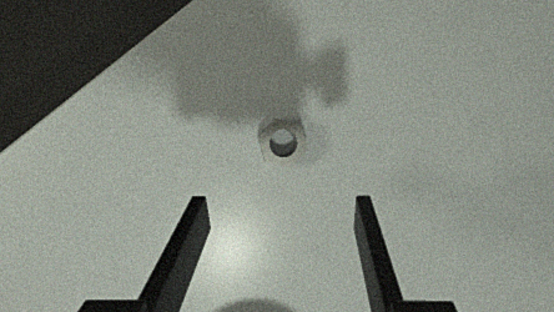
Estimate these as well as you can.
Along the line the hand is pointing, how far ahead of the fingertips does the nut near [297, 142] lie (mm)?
96 millimeters.

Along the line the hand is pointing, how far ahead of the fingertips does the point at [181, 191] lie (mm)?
83 millimeters.

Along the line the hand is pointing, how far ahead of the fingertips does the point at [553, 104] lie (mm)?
165 millimeters.

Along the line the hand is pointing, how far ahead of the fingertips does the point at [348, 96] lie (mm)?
133 millimeters.

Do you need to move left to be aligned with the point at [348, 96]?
Nope.

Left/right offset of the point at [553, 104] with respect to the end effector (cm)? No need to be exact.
Right 24 centimeters.

